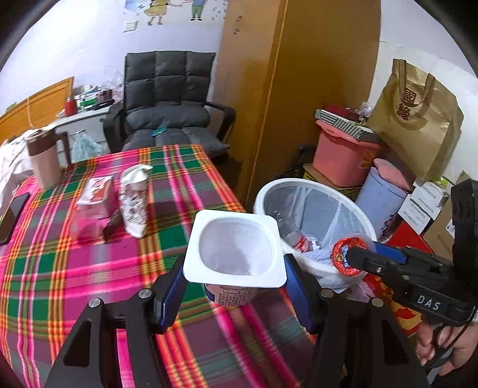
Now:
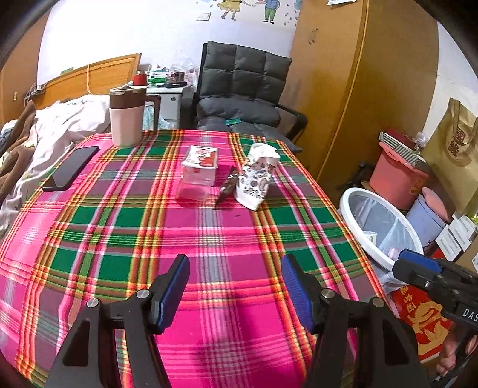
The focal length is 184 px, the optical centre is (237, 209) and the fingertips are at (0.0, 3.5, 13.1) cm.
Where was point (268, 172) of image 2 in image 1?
[139, 197]
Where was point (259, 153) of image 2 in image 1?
[127, 180]
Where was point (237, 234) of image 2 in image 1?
[122, 267]
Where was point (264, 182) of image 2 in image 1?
[140, 207]
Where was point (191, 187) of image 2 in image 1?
[89, 223]
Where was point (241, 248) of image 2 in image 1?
[125, 281]
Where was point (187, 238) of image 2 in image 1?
[82, 277]
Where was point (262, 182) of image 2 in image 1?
[139, 208]
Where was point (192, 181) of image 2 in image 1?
[90, 216]
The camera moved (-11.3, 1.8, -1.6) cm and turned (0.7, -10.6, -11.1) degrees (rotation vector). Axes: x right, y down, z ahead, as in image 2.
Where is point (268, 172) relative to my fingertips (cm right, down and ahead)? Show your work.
Match in image 1: (139, 197)
Lens distortion: too large to triangulate
Depth by eye ≈ 23.0 cm
Right of the camera = (x - centre x) · depth / focal length = (268 - 237) · 23.0 / 184 = 3.9 cm
Down from the camera = (y - centre y) · depth / focal length = (172 - 209) · 23.0 / 184 = -4.6 cm
From the fingertips = (right, down, depth) - fingertips = (3.9, -4.6, 23.0) - (0.0, 3.5, 13.1) = (3.9, -8.1, 9.9) cm
Would the fingertips close on that exact spot? no
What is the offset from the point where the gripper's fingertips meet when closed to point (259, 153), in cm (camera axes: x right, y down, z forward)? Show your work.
Match in image 1: (127, 180)
Lens distortion: too large to triangulate
Depth by eye ≈ 22.4 cm
Right of the camera ≈ 2.8 cm
Down from the camera ≈ -7.0 cm
From the fingertips = (right, down, depth) - fingertips = (2.8, -7.0, 22.4) - (0.0, 3.5, 13.1) = (2.8, -10.5, 9.3) cm
Would the fingertips close on that exact spot? no
